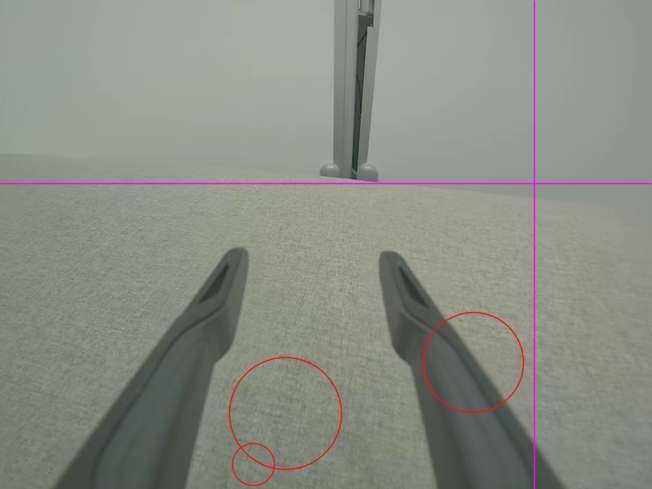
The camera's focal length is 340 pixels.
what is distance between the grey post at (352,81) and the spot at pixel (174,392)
56 cm

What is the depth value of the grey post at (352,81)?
53 cm

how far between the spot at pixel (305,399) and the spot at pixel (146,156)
74 cm

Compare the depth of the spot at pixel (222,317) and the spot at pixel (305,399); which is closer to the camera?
the spot at pixel (222,317)

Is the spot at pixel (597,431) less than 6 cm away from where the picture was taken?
no

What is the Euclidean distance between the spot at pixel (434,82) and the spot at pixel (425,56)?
4 cm

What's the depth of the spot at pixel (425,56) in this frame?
49 cm

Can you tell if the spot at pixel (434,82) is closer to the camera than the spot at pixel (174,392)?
no

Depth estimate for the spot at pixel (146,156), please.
71 cm

